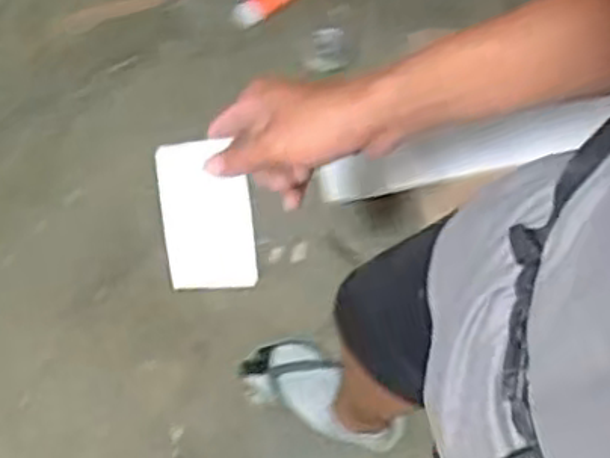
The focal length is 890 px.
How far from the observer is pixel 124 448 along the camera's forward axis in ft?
5.074

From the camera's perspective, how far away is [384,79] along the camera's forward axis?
55.3 cm

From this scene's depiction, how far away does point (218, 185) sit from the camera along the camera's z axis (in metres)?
0.625

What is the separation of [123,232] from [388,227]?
0.478 meters

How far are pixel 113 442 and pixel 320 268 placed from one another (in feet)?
1.576

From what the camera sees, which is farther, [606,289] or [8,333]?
[8,333]

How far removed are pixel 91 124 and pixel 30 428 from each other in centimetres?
58.0

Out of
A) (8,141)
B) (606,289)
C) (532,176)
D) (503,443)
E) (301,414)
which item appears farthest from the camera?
(8,141)

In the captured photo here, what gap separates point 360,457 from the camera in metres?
1.512

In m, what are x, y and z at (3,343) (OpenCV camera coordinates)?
(-0.545, 0.209, 1.565)

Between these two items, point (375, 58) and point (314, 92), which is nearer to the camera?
point (314, 92)

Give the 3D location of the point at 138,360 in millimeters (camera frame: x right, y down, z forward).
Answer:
(-300, 237, 1583)

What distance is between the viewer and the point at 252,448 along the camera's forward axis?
5.066ft

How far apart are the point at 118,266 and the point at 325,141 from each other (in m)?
1.090

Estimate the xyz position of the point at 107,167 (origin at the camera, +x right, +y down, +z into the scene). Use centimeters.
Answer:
(-36.5, -11.5, 161.7)

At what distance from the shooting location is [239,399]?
1.572 metres

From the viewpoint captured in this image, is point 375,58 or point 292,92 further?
point 375,58

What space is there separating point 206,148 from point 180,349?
3.339 ft

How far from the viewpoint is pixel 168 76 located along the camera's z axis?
1.712 m

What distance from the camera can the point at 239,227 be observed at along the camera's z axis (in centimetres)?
63.5

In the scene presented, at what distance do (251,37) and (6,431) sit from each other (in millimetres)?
867

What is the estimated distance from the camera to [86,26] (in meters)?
1.722

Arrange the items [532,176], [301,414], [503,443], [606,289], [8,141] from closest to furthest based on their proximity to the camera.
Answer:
[606,289], [503,443], [532,176], [301,414], [8,141]
